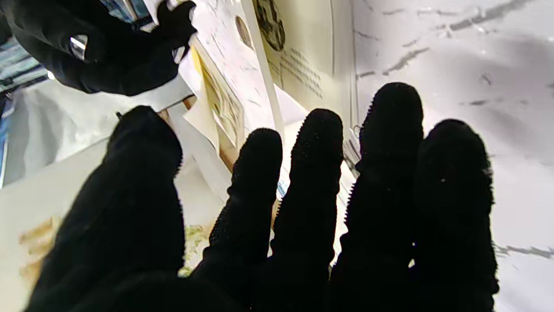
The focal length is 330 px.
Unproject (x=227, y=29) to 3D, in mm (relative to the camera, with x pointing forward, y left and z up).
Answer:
(325, 49, 127)

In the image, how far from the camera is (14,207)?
105.3 centimetres

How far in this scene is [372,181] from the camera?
81 millimetres

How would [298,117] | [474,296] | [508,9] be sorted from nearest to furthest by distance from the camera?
1. [474,296]
2. [508,9]
3. [298,117]

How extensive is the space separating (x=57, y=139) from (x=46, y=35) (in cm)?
242.1

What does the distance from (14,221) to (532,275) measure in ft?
4.130

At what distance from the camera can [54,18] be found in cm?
22.2

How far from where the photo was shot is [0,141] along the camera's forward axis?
2.265 meters

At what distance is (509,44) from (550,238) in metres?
0.075

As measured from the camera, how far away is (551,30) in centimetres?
8.0

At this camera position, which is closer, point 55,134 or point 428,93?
point 428,93

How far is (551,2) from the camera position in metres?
0.077

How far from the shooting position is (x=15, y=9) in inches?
8.94

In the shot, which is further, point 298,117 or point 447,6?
point 298,117

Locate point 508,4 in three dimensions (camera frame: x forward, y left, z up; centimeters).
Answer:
(8.6, -6.5, 4.2)

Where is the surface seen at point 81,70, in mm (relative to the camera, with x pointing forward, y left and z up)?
(244, 144, 63)

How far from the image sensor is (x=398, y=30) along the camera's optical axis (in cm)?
12.8

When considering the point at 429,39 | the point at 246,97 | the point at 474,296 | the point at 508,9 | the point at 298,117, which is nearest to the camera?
the point at 474,296

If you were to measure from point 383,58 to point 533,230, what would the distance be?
9.1cm

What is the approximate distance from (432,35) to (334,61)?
70 millimetres

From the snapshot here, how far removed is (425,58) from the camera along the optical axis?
0.123 m

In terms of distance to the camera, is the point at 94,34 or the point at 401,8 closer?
the point at 401,8

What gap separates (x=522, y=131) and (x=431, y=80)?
37 mm
